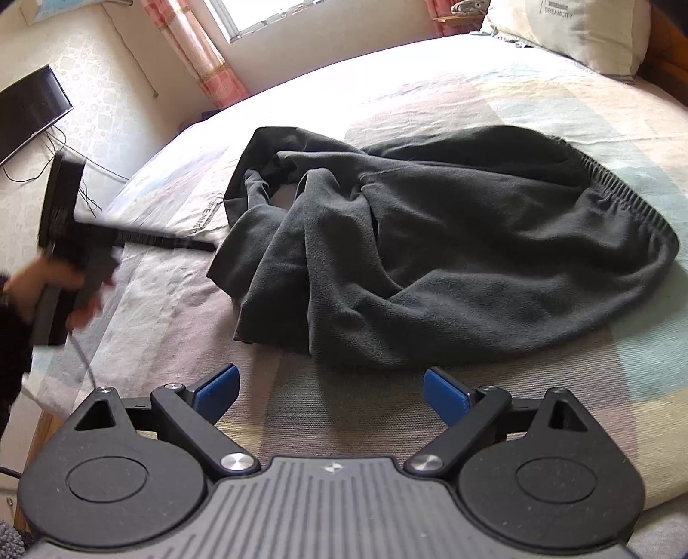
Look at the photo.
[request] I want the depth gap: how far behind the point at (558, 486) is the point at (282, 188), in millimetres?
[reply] By about 378 millimeters.
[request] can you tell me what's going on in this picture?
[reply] a dark grey piece of clothing with a ribbed elastic edge lies crumpled on a pastel checked bed in front of a gripper, while a hand at the left holds a black device.
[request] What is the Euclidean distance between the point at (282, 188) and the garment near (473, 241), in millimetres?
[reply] roughly 284 millimeters
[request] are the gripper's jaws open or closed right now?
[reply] the gripper is open, with a wide gap between its two blue-padded fingers.
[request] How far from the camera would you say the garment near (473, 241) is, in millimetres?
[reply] It's 231 millimeters away.
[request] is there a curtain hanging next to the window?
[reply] yes, there's a reddish patterned curtain beside the window.
